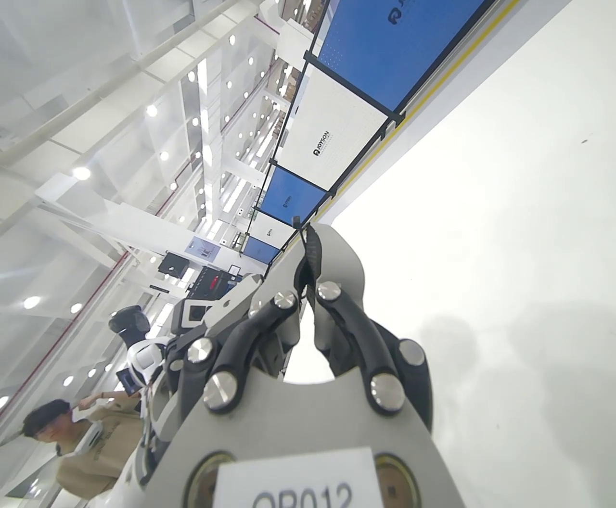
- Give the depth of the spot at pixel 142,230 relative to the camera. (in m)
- 3.25 meters, roughly.
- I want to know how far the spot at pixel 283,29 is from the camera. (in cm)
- 434 centimeters from the camera.
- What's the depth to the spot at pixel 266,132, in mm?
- About 5760 millimeters from the camera.
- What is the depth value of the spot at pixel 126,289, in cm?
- Maybe 442 centimeters.
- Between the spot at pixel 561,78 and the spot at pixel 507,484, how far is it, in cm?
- approx 36 centimeters
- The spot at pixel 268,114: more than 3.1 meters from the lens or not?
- Yes
